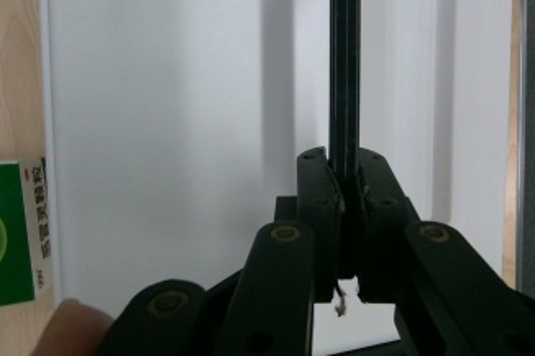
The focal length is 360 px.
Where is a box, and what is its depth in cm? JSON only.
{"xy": [7, 246], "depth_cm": 20.8}
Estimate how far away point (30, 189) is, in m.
0.22
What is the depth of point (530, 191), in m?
1.21
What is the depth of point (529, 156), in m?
1.20
